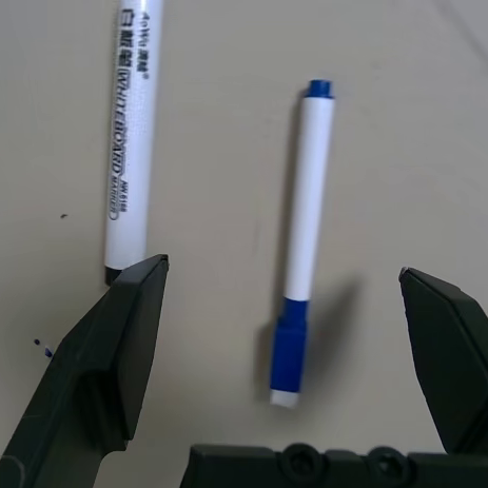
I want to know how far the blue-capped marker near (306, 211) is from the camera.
The blue-capped marker near (306, 211) sits 13.6 centimeters from the camera.
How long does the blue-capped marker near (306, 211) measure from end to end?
Tip to tip, the blue-capped marker near (306, 211) measures about 11.4 centimeters.
